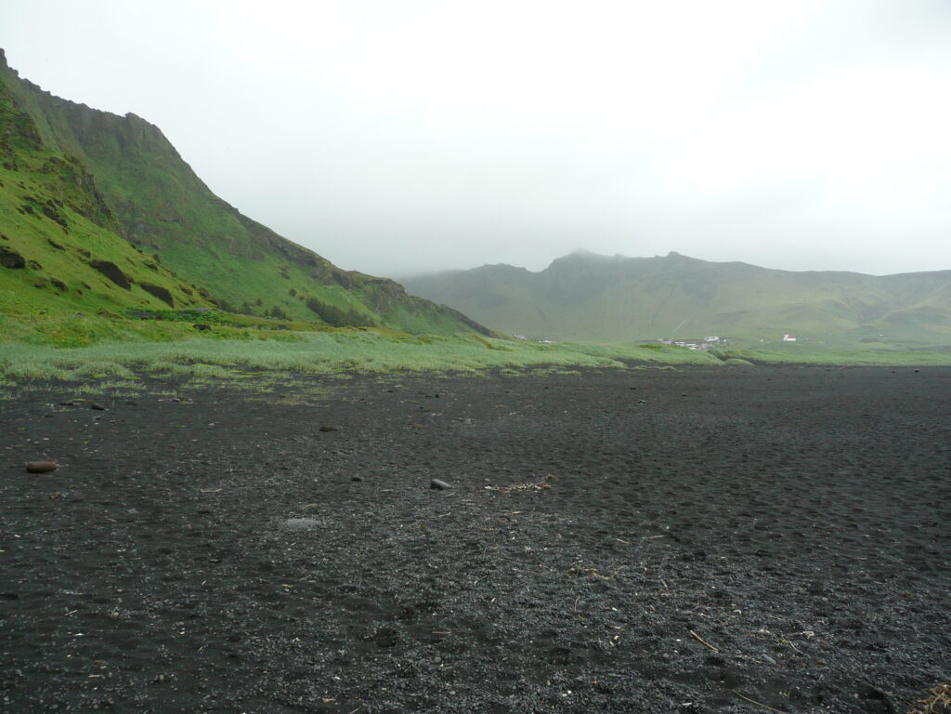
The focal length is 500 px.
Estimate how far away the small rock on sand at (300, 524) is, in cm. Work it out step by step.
Edge pixels: (284, 523), (321, 523)
Physical span ~ 37.9 cm
Span in pixels = 321 - 284 = 37 px
Distance from the camera = focal length * physical span / span in pixels = 500 * 37.9 / 37 = 512.2 cm
